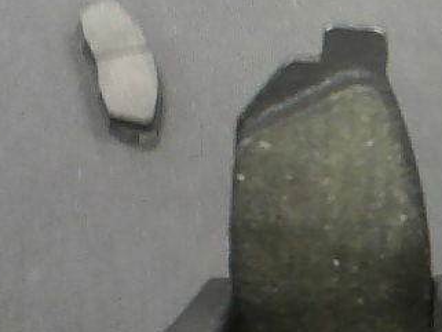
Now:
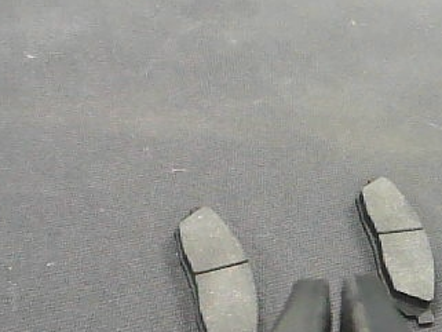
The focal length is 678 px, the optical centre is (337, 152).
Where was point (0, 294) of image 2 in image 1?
out of view
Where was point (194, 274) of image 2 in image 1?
[95, 59]
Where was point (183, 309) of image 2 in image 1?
[85, 90]
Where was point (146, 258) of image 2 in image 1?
[49, 47]
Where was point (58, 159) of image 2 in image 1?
out of view
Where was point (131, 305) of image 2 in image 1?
[33, 86]
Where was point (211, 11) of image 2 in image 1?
out of view
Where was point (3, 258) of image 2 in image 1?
out of view
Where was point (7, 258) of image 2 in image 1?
out of view
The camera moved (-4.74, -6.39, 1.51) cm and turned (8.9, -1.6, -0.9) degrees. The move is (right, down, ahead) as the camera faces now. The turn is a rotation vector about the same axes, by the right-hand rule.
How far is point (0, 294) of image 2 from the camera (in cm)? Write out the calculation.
In image 1: out of view, so can't triangulate
Estimated depth ≈ 37.2 cm
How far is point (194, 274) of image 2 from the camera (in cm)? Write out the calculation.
In image 1: (95, 59)
Lens distortion: small
With the camera's turn undone = (95, 59) rotated by (-8.9, 1.6, 0.9) degrees = (119, 162)
Disparity in y = 162 - 274 = -112 px
Pixels from centre = 162 - 152 = 10 px
Depth = (focal length × move down - pixels from centre × move ahead) / disparity = (678 × (-6.39) - 10 × 1.51) / (-112) = (-4332.42 - 15.1) / (-112) = -4347.52 / (-112) = 38.8 cm
